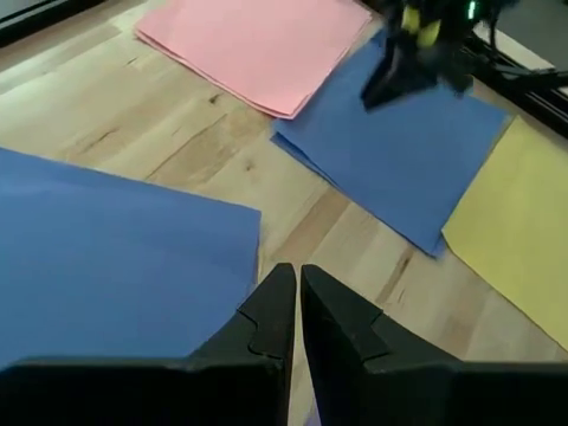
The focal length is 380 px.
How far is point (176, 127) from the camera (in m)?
0.425
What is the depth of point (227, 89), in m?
0.471
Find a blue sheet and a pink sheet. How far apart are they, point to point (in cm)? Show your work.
Blue sheet: pixel (401, 154), depth: about 48.8 cm
Pink sheet: pixel (264, 46), depth: about 52.5 cm
Offset in the image plane: about 23.3 cm
Depth offset = 52.5 - 48.8 = 3.7 cm
Total distance = sqrt(offset in the image plane^2 + depth offset^2) = sqrt(23.3^2 + 3.7^2) = 23.6 cm
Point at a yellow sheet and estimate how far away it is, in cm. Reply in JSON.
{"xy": [537, 230], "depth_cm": 47.8}
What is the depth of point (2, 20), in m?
0.424
